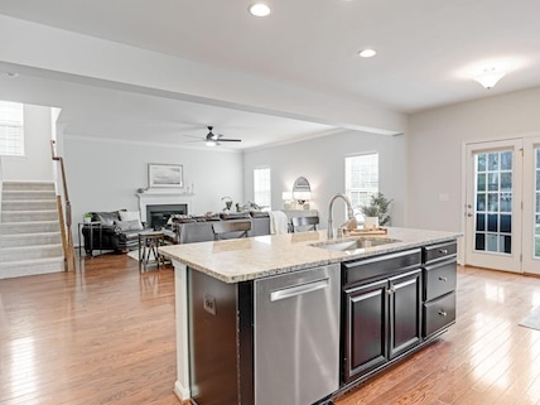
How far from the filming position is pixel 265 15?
2.82m

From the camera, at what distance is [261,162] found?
414 inches

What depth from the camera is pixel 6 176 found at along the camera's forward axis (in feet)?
25.5

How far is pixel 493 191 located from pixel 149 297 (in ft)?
16.5

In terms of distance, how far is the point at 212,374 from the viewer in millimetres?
1892

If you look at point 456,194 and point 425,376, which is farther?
point 456,194

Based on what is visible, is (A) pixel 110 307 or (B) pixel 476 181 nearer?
(A) pixel 110 307

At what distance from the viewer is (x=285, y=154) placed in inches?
378

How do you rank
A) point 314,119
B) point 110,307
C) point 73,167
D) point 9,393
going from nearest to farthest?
1. point 9,393
2. point 110,307
3. point 314,119
4. point 73,167

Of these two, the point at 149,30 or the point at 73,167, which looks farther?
the point at 73,167

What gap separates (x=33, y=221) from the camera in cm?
661

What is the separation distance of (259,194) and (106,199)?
13.5 feet

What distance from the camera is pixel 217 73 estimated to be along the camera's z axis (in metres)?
3.92

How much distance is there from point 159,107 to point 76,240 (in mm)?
4506

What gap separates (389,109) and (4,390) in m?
5.74

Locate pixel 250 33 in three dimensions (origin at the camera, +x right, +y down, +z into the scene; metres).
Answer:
(-0.16, -1.46, 3.12)

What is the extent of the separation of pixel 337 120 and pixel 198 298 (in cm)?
382

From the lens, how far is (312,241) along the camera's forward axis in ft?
8.55

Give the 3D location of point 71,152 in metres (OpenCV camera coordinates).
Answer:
(-4.64, -1.18, 8.61)

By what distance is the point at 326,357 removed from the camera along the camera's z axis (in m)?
1.97

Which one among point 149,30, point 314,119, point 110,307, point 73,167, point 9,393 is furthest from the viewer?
point 73,167

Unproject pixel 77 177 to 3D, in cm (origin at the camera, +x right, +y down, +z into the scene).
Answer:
(-454, -60, 868)

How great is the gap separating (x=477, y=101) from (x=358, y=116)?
1.78 meters
